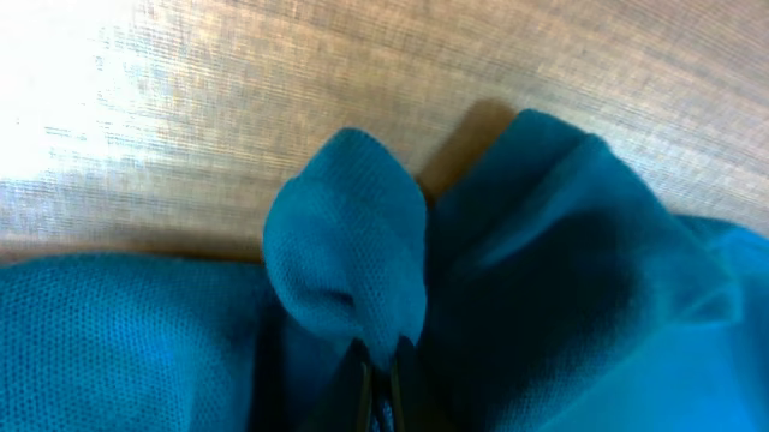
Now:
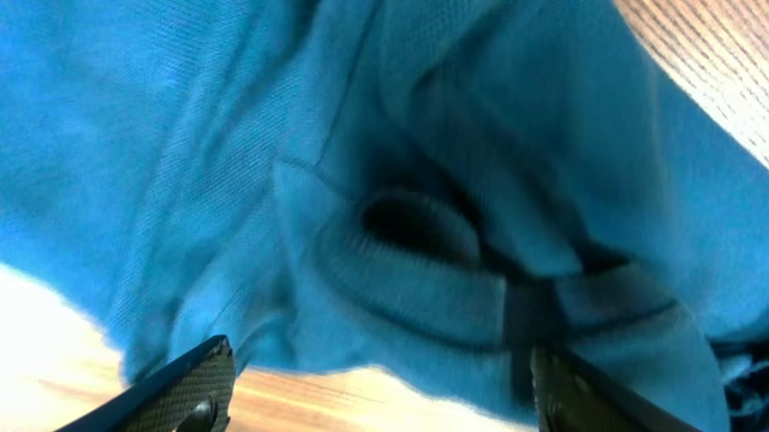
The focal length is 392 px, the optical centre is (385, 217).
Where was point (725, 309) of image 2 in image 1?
out of view
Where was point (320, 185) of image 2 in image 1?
out of view
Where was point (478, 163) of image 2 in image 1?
out of view
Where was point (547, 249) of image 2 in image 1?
out of view
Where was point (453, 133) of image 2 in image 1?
out of view
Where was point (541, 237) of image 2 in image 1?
out of view
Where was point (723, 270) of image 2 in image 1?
out of view
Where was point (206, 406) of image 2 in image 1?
on the gripper
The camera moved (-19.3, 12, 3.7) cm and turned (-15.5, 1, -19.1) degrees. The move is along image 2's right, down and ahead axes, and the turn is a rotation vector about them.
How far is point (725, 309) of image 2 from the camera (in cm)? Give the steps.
Match in image 1: out of view, so can't triangulate
Depth: about 20.4 cm
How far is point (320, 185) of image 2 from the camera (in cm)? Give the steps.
Match in image 1: out of view, so can't triangulate
Depth: about 13.3 cm
